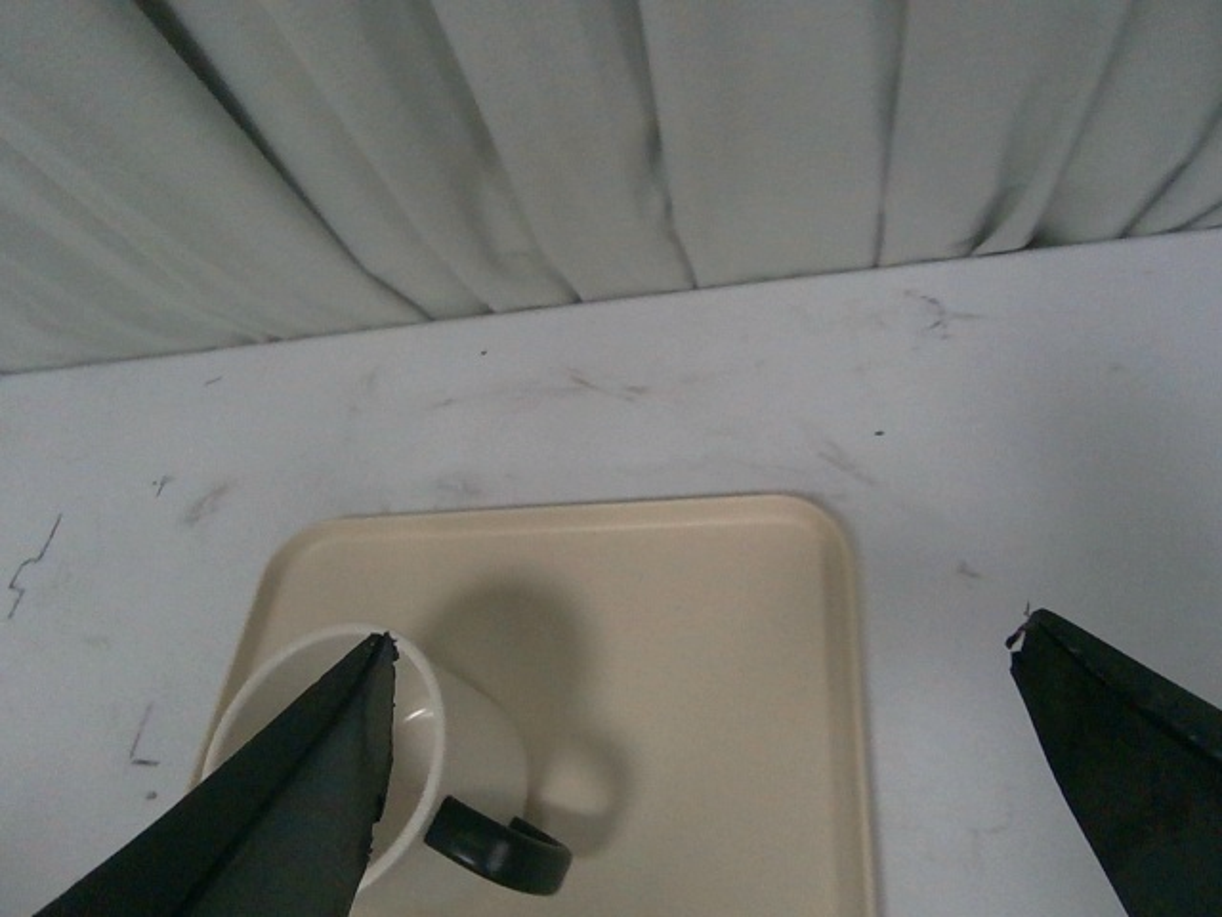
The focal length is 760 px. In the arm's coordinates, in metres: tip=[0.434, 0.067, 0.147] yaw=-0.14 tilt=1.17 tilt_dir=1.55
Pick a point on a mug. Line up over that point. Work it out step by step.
Mug: at (455, 788)
Spot straight below the gripper: (795, 883)
Offset right in the image ≈ -0.103 m
Offset up in the image ≈ 0.020 m
Image right, in the arm's axes = (cos(yaw), sin(yaw)) = (cos(-0.14), sin(-0.14)) = (0.990, -0.140)
Image up, in the arm's axes = (-sin(yaw), cos(yaw)) = (0.140, 0.990)
Move = offset right · image right + offset up · image up = -0.103 · (0.990, -0.140) + 0.020 · (0.140, 0.990) = (-0.099, 0.034) m
Goal = tip + move = (0.434, 0.067) + (-0.099, 0.034) = (0.335, 0.101) m
Length of the move = √((-0.099)² + 0.034²) = 0.105 m
Lined up before the move (within 0.02 m)? 0.105 ≥ 0.02, so no
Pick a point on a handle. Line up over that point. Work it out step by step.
Handle: at (520, 858)
Spot straight below the gripper: (795, 883)
Offset right in the image ≈ -0.082 m
Offset up in the image ≈ 0.000 m
Image right, in the arm's axes = (cos(yaw), sin(yaw)) = (cos(-0.14), sin(-0.14)) = (0.990, -0.140)
Image up, in the arm's axes = (-sin(yaw), cos(yaw)) = (0.140, 0.990)
Move = offset right · image right + offset up · image up = -0.082 · (0.990, -0.140) + 0.000 · (0.140, 0.990) = (-0.081, 0.011) m
Goal = tip + move = (0.434, 0.067) + (-0.081, 0.011) = (0.353, 0.078) m
Length of the move = √((-0.081)² + 0.011²) = 0.082 m
Lined up before the move (within 0.02 m)? 0.082 ≥ 0.02, so no
